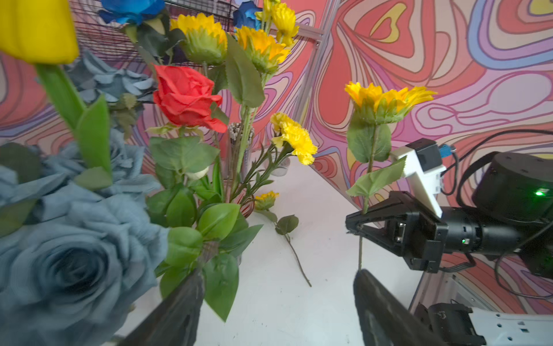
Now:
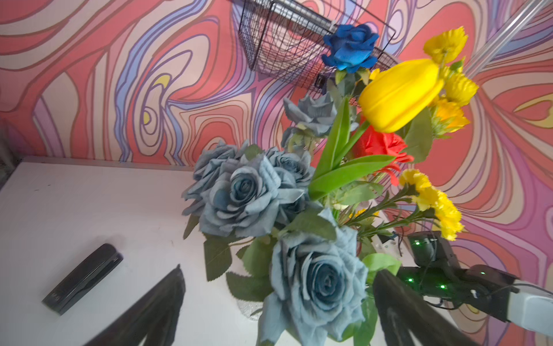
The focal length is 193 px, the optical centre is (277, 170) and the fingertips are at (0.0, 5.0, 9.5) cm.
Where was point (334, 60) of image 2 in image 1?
[110, 14]
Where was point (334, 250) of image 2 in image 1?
[69, 229]
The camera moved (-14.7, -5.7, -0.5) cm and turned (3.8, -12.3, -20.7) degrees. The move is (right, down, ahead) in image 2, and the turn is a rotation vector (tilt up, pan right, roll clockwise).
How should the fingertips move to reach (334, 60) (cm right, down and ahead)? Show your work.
Same point in image 1: (110, 14)
Lens distortion: small
With the camera's turn undone = (110, 14) rotated by (-3.8, 12.3, 20.7) degrees = (227, 16)
Parallax in x = 227 - 334 = -107 px
Pixels from centre = 227 - 277 = -50 px
Depth = (focal length × move right - pixels from centre × move ahead) / parallax = (193 × (-14.7) - (-50) × (-0.5)) / (-107) = (-2837.1 - 25) / (-107) = -2862.1 / (-107) = 26.7 cm
Right of the camera ≈ 7.8 cm
Down from the camera ≈ -14.1 cm
Offset = (right, down, depth) - fingertips = (7.8, -14.1, 26.7) - (0.0, 5.0, 9.5) = (7.8, -19.1, 17.2) cm
Between the fingers? no
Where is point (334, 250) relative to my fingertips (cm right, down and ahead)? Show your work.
Same point in image 1: (69, 229)
Lens distortion: small
With the camera's turn undone = (69, 229) rotated by (-3.8, 12.3, 20.7) degrees = (133, 173)
Parallax in x = 133 - 334 = -201 px
Pixels from centre = 133 - 277 = -144 px
Depth = (focal length × move right - pixels from centre × move ahead) / parallax = (193 × (-14.7) - (-144) × (-0.5)) / (-201) = (-2837.1 - 72) / (-201) = -2909.1 / (-201) = 14.5 cm
Right of the camera ≈ 4.3 cm
Down from the camera ≈ 5.6 cm
Offset = (right, down, depth) - fingertips = (4.3, 5.6, 14.5) - (0.0, 5.0, 9.5) = (4.3, 0.6, 5.0) cm
Between the fingers? no
